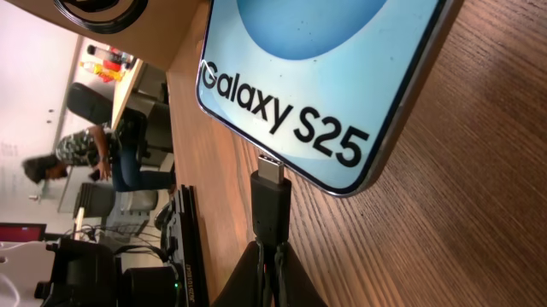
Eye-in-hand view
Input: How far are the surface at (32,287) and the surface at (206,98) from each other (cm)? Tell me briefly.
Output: approx 25.5cm
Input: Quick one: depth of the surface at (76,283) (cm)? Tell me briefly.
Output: About 25.3cm from the camera.
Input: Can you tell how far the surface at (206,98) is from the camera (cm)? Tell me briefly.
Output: Estimated at 9.5cm.
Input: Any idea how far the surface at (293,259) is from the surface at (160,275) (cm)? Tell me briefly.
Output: Just about 30.2cm.
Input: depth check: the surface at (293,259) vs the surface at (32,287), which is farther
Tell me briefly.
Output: the surface at (32,287)
